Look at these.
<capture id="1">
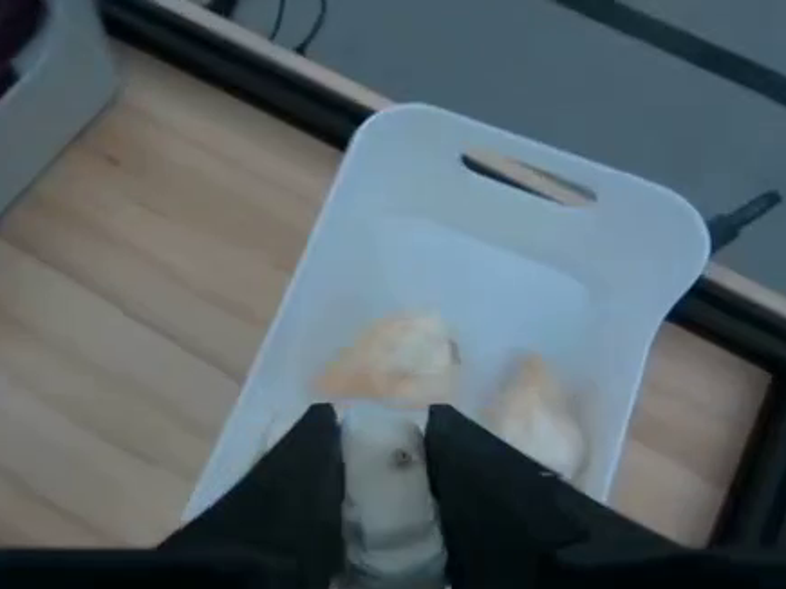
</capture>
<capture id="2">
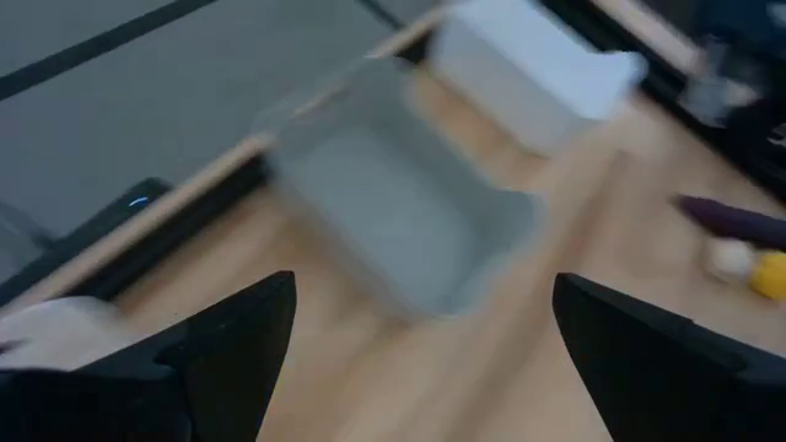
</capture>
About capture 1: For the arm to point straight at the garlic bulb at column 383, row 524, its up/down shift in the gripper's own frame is 5 millimetres down.
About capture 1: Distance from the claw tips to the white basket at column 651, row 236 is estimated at 175 millimetres.
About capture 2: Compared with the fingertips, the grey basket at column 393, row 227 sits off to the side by 13 millimetres to the left.
